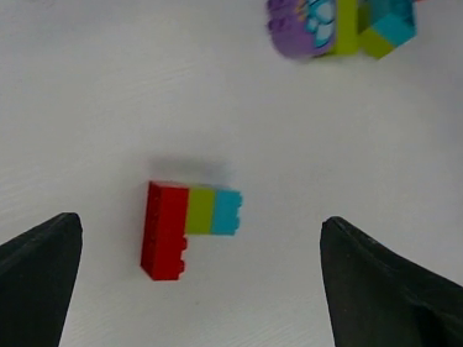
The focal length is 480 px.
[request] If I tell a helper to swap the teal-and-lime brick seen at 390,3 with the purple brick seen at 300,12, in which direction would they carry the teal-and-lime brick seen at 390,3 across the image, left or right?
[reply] left
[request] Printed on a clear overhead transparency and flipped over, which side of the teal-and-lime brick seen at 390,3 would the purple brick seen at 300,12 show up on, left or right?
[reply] right
